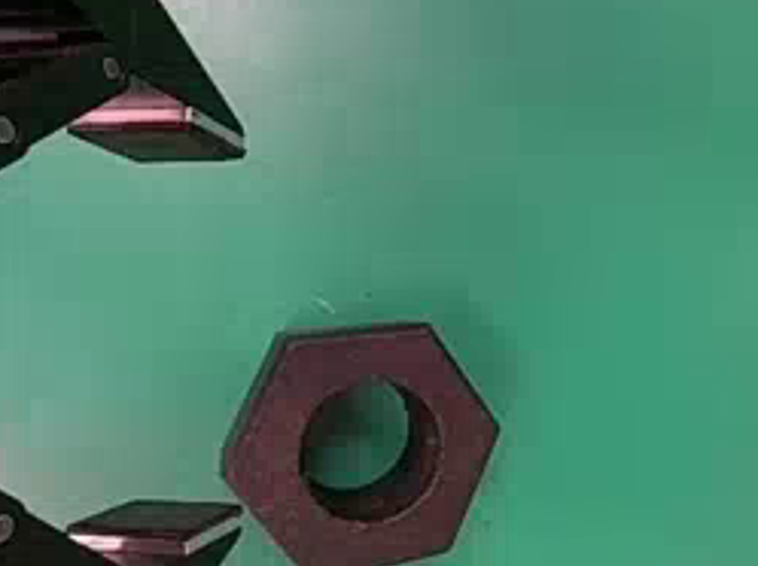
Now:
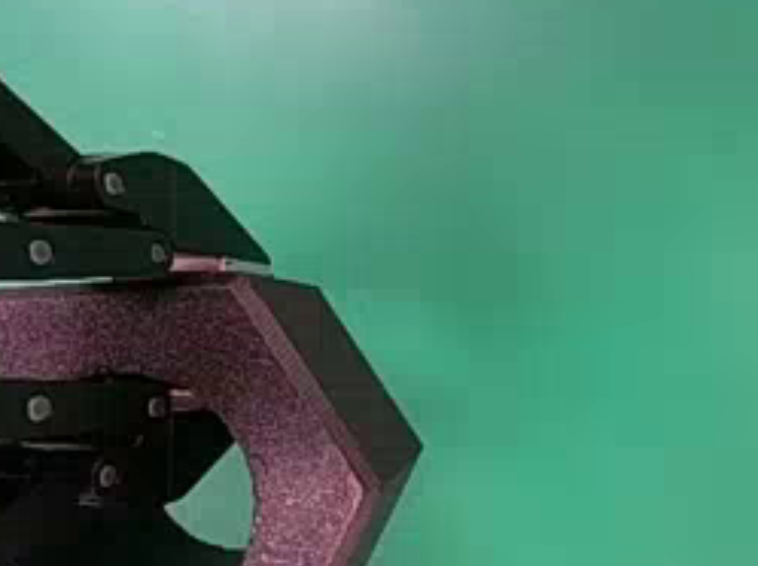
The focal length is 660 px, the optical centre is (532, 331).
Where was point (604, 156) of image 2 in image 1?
[657, 163]
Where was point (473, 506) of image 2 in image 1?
[610, 465]
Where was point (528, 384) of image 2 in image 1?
[634, 356]
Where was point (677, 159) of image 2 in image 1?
[711, 156]
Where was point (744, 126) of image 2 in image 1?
[755, 120]
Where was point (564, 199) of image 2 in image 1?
[634, 202]
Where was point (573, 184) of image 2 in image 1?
[638, 188]
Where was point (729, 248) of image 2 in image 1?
out of view
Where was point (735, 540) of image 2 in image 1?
out of view
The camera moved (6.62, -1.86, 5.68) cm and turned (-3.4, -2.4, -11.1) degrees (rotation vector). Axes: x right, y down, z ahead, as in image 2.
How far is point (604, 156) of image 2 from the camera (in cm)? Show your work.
In image 1: (657, 163)
Lens distortion: small
With the camera's turn undone = (657, 163) rotated by (3.4, 2.4, 11.1) degrees = (723, 150)
Parallax in x = 723 − 604 = 119 px
Pixels from centre = 723 − 532 = 191 px
Depth = (focal length × move right − pixels from centre × move ahead) / parallax = (660 × 6.62 − 191 × 5.68) / 119 = (4369.2 − 1084.88) / 119 = 3284.32 / 119 = 27.6 cm
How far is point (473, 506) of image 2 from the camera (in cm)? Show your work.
In image 1: (610, 465)
Lens distortion: small
With the camera's turn undone = (610, 465) rotated by (3.4, 2.4, 11.1) degrees = (614, 440)
Parallax in x = 614 − 473 = 141 px
Pixels from centre = 614 − 532 = 82 px
Depth = (focal length × move right − pixels from centre × move ahead) / parallax = (660 × 6.62 − 82 × 5.68) / 141 = (4369.2 − 465.76) / 141 = 3903.44 / 141 = 27.7 cm
